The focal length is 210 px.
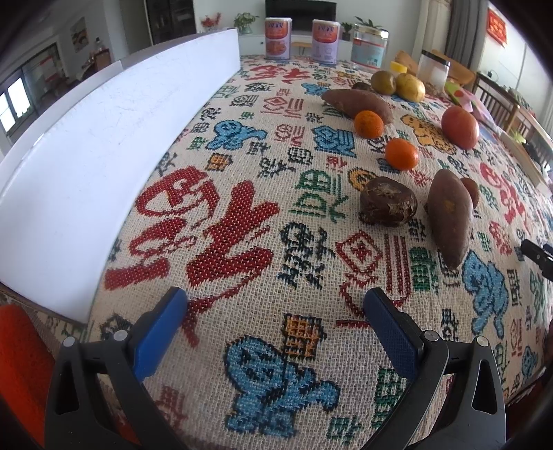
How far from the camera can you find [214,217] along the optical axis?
0.457 feet

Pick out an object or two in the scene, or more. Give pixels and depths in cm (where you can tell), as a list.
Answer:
- patterned tablecloth [242, 215]: 14.0 cm
- white board [104, 138]: 10.0 cm
- sweet potato [449, 218]: 10.3 cm
- red apple [460, 126]
- dark brown knobbly fruit [387, 201]: 11.3 cm

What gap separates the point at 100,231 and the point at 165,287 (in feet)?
0.213

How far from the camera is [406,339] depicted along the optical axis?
0.206 feet

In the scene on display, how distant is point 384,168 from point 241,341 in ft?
0.575

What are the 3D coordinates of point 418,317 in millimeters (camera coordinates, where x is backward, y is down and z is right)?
(-97, 52, 85)

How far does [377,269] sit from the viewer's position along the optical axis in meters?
0.116

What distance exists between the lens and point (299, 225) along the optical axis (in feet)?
0.442

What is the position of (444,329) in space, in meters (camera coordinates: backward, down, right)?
(-0.090, 0.062, 0.106)

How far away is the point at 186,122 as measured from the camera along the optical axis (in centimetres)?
20.6

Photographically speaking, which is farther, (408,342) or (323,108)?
(323,108)

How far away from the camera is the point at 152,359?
0.063 meters

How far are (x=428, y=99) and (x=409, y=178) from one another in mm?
361

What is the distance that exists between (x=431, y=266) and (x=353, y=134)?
150 mm

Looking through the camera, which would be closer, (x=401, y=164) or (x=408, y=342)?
(x=408, y=342)

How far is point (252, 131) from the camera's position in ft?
0.647

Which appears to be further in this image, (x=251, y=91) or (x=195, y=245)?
(x=251, y=91)

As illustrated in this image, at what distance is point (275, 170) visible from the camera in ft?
0.538
